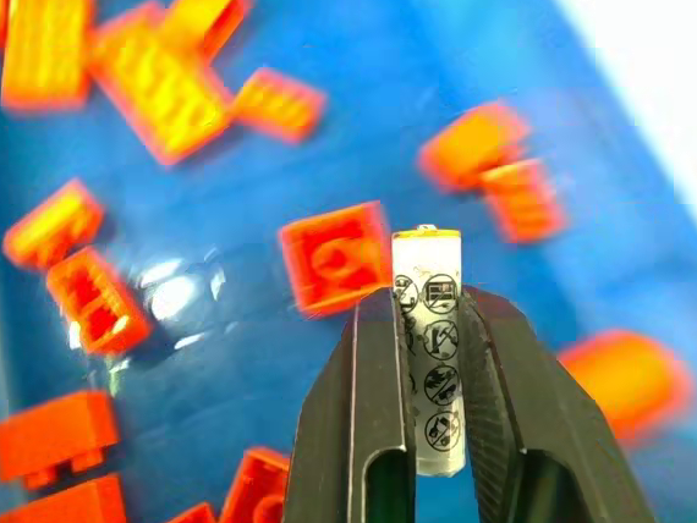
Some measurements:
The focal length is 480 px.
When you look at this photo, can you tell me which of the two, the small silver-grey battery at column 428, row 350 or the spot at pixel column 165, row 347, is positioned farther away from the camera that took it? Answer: The spot at pixel column 165, row 347 sits farther back.
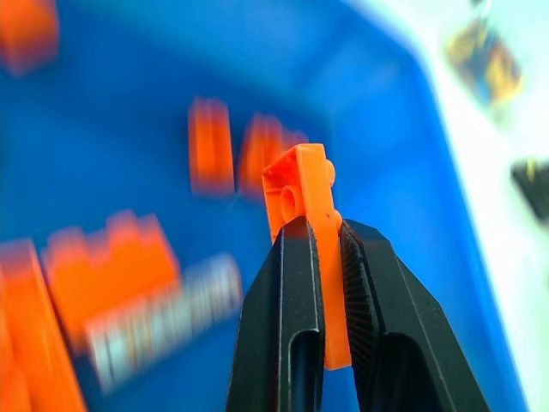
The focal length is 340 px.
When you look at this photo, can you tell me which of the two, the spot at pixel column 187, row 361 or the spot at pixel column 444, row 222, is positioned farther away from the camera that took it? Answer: The spot at pixel column 444, row 222 sits farther back.
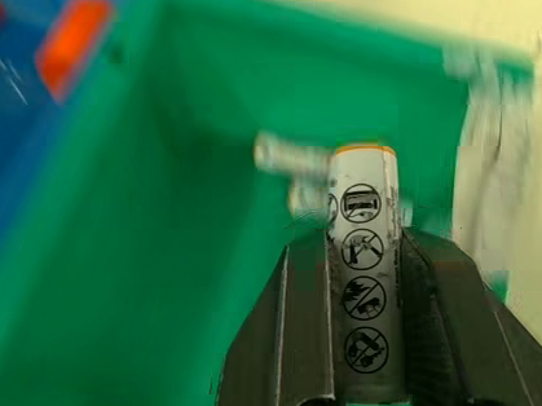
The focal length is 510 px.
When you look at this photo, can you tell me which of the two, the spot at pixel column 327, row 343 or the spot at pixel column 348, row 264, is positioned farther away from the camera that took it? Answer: The spot at pixel column 348, row 264 sits farther back.
